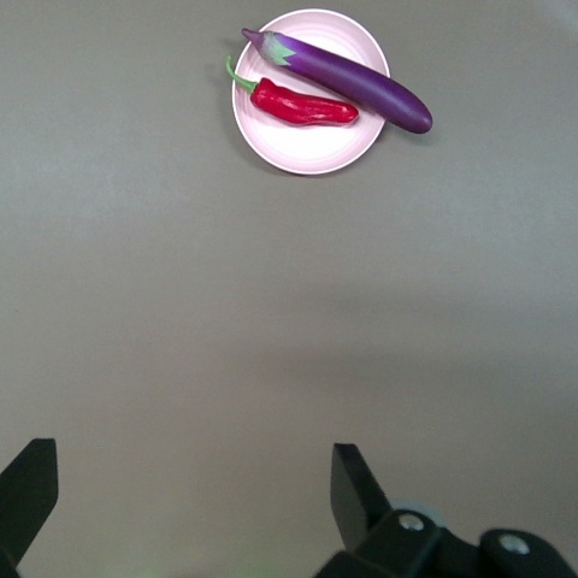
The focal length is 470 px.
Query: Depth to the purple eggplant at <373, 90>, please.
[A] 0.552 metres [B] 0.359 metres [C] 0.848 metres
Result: [A]
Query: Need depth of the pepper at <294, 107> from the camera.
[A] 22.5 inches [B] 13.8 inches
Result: [A]
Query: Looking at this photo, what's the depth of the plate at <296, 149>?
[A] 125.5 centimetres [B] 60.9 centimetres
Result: [B]
